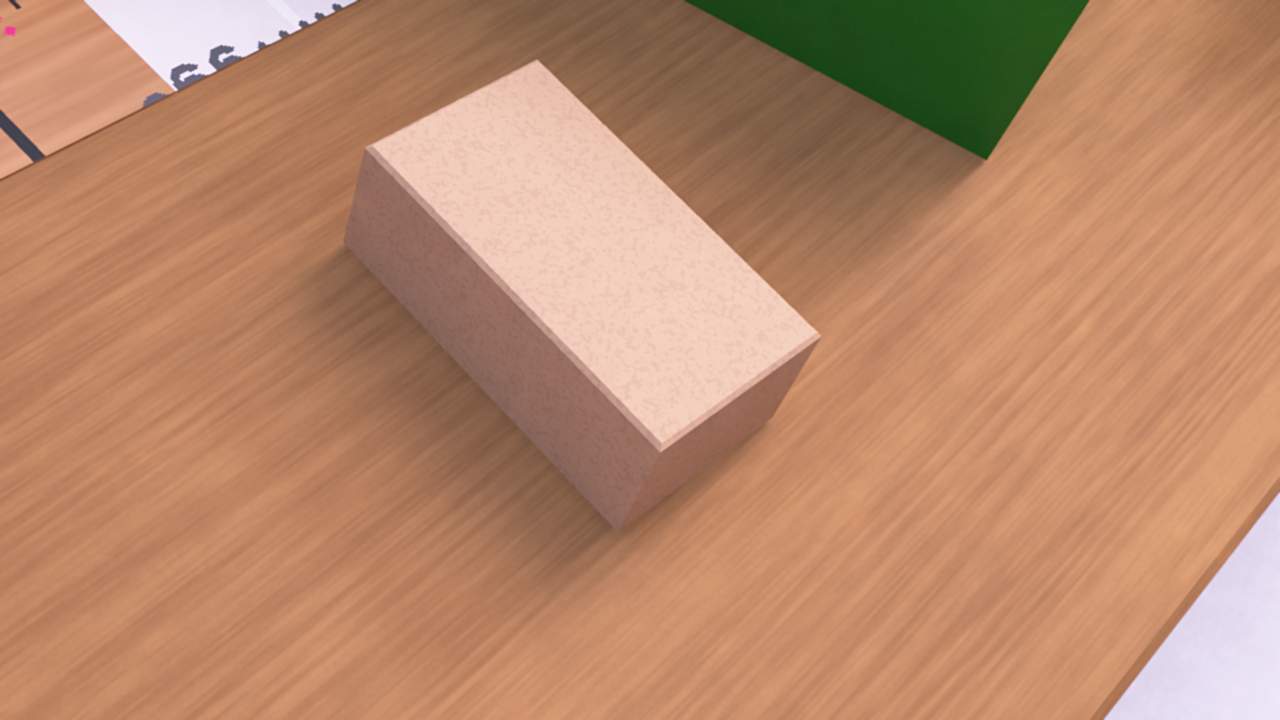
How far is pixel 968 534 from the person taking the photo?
312mm

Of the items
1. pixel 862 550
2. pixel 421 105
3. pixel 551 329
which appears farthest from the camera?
pixel 421 105

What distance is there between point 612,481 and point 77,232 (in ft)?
0.315

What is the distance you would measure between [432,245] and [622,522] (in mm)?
53

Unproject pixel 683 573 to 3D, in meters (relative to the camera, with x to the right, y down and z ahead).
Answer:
(0.007, 0.034, 0.292)

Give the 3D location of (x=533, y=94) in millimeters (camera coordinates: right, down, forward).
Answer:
(-18, -44, 306)

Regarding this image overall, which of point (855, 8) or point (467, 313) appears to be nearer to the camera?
point (467, 313)

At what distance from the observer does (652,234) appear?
0.970ft

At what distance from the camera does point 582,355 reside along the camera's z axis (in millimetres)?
278

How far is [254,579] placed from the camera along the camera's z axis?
0.271m

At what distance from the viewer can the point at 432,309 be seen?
300 mm

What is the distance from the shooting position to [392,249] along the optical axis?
11.79 inches

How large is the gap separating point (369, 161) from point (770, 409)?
0.078m

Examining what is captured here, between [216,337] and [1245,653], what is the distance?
100.0 centimetres

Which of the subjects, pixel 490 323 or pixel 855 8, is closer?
pixel 490 323

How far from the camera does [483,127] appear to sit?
0.981ft

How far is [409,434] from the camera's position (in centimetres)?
29.3

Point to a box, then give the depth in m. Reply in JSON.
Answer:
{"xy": [575, 289], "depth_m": 0.285}
